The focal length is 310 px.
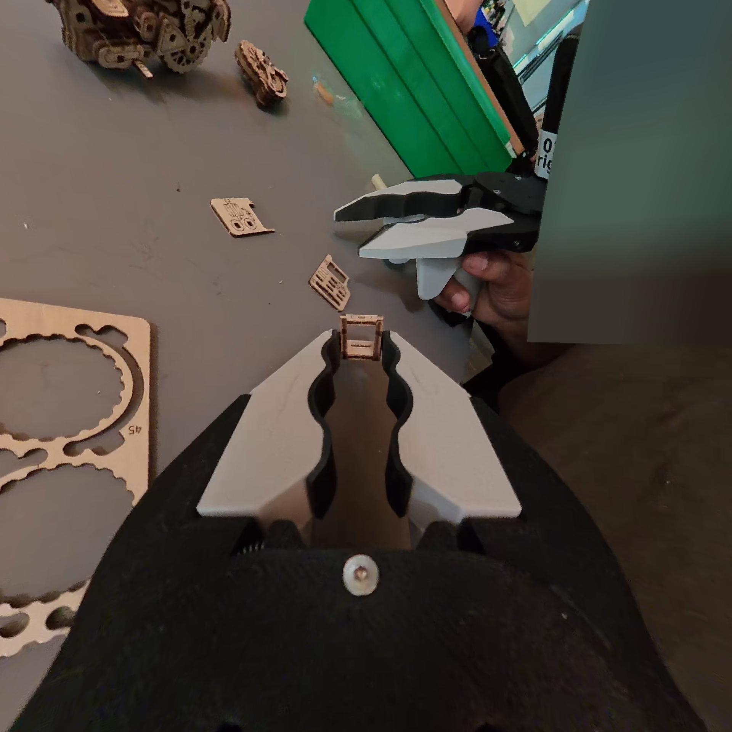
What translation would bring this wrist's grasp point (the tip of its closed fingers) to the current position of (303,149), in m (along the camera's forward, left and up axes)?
(0.096, 0.051, 0.161)

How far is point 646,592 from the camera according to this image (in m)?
0.153

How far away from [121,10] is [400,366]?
196mm

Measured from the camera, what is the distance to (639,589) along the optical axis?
155mm

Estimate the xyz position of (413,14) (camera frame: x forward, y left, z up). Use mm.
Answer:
(309, -48, 354)

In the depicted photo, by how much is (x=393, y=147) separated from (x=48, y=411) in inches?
17.55

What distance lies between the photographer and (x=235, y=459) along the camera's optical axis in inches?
2.93

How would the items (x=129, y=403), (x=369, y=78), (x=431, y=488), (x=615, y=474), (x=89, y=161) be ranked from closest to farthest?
(x=431, y=488) < (x=129, y=403) < (x=89, y=161) < (x=615, y=474) < (x=369, y=78)

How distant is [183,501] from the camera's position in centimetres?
6.5

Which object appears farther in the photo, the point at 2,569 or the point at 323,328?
the point at 323,328

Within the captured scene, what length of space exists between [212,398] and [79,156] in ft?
0.375

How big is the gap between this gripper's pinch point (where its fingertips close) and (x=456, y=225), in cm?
9.7

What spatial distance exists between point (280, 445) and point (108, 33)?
8.05 inches

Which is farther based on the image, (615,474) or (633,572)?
(615,474)

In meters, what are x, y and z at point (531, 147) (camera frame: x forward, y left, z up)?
(1.344, -0.725, 0.956)

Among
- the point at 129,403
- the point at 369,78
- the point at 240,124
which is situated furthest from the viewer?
the point at 369,78

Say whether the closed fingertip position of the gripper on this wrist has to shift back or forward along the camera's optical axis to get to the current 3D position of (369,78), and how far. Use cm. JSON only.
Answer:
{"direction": "forward", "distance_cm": 20.7}

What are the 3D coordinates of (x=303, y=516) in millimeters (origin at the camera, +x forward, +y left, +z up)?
(71, 14, -35)

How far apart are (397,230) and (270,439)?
5.93 inches

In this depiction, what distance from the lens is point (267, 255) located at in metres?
0.179

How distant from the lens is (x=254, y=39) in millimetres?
259

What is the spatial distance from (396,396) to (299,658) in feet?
0.241

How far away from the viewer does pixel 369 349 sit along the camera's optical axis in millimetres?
154

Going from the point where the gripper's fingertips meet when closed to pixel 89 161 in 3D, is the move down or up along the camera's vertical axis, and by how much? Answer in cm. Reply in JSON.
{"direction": "up", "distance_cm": 7.1}

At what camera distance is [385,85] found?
357 mm

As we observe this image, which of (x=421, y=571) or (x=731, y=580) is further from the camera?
(x=731, y=580)

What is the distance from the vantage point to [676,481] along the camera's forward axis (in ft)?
0.524
